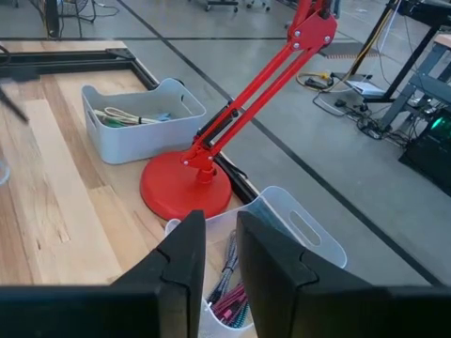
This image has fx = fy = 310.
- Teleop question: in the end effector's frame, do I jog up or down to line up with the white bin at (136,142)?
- down
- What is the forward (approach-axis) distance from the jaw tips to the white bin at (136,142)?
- 39.2 centimetres
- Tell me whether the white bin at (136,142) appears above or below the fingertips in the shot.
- above
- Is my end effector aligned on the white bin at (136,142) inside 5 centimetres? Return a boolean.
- false
